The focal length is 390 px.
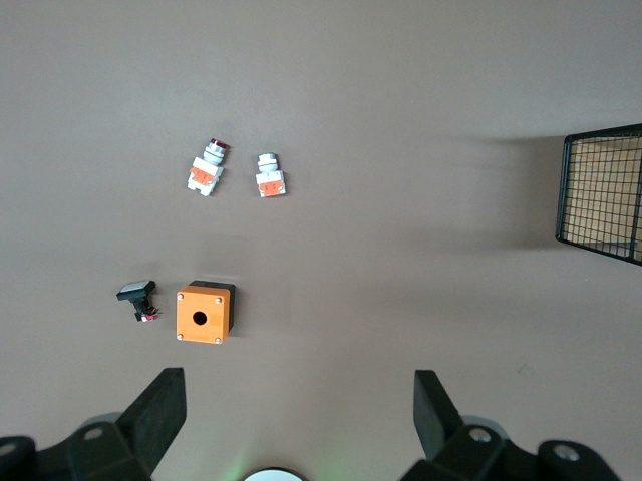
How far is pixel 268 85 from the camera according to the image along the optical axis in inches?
22.66

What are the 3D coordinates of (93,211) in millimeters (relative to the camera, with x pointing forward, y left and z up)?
(622, 371, 53)

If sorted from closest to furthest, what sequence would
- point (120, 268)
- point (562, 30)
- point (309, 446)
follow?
point (562, 30), point (120, 268), point (309, 446)

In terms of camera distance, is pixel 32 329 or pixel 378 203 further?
pixel 32 329

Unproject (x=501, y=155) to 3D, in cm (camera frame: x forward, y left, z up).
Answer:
(58.1, -26.6, 13.4)

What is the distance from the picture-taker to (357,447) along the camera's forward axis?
0.682 meters

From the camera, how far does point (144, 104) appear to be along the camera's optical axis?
23.13 inches

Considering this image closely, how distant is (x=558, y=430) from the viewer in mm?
660

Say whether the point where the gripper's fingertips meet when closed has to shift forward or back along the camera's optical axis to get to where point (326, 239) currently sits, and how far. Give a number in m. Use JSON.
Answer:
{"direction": "forward", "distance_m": 0.451}

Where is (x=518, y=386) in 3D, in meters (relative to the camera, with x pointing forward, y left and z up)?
(0.648, -0.326, -0.238)

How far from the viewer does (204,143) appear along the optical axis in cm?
59.6

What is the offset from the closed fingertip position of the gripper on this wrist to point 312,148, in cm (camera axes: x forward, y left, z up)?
(42.6, 0.7, 20.8)

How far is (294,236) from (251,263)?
0.083 meters

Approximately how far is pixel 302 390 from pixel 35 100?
0.627 metres

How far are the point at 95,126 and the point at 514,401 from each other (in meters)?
0.812

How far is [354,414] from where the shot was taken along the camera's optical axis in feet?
2.198

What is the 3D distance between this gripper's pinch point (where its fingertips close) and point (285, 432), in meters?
0.586

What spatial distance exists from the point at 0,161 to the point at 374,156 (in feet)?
1.938

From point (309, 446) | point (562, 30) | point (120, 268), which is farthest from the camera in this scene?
point (309, 446)

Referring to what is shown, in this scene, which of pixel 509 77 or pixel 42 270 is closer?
pixel 509 77

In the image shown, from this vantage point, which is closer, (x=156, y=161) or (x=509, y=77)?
(x=509, y=77)

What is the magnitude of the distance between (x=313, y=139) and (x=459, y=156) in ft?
0.729

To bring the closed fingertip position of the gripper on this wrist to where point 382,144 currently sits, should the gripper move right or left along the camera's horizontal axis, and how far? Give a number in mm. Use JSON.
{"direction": "right", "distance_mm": 98}

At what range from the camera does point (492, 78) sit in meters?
0.561

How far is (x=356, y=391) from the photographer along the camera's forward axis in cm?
66.2

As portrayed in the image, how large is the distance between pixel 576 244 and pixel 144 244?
66.4 cm

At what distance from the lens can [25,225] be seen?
24.81 inches
